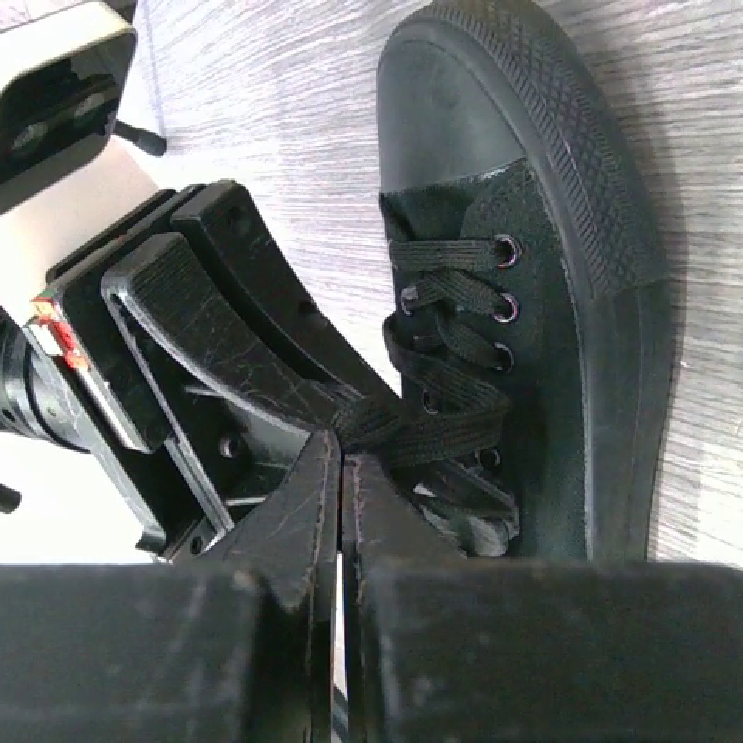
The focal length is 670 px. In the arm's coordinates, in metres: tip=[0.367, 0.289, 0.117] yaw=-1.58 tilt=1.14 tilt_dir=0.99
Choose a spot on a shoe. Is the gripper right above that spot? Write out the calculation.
Shoe: pixel (528, 328)
Going straight down, the gripper lands at: (568, 393)
Gap right in the picture ≈ -0.015 m
Gap up in the picture ≈ 0.014 m
Picture right, in the arm's axes = (cos(yaw), sin(yaw)) = (cos(-1.58), sin(-1.58)) = (-0.009, -1.000)
Picture up, in the arm's axes = (-sin(yaw), cos(yaw)) = (1.000, -0.009)
Move = gap right × picture right + gap up × picture up = -0.015 × (-0.009, -1.000) + 0.014 × (1.000, -0.009) = (0.014, 0.015) m
New position = tip + move = (0.367, 0.289) + (0.014, 0.015) = (0.381, 0.304) m
Distance to move = √(0.014² + 0.015²) = 0.021 m
Lined up (within 0.02 m)? 0.021 ≥ 0.02, so no
